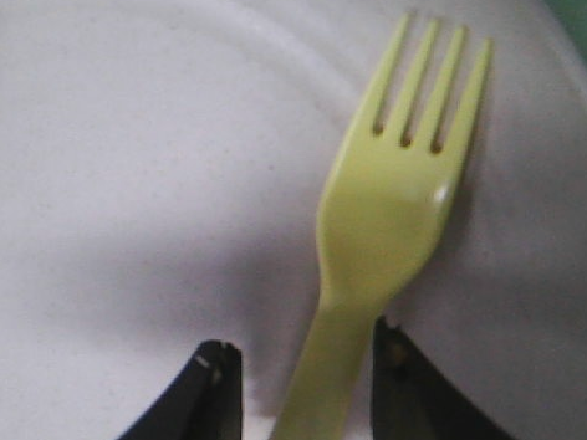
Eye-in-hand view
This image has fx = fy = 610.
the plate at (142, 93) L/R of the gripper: Left
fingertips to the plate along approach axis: 0.04 metres
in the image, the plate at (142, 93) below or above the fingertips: Above
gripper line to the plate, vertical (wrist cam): Up: 0.05 metres
